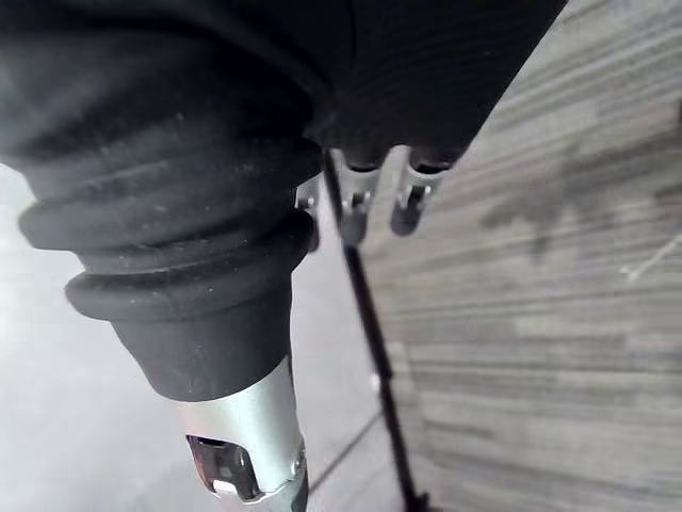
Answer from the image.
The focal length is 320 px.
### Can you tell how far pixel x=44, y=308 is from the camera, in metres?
0.313 metres

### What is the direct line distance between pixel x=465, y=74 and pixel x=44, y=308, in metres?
0.399 metres

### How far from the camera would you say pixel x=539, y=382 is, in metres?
0.573 metres

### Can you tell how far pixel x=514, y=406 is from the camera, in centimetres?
61.8 centimetres

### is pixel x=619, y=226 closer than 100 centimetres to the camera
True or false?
True

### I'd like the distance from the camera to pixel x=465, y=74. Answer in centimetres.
6.8 centimetres

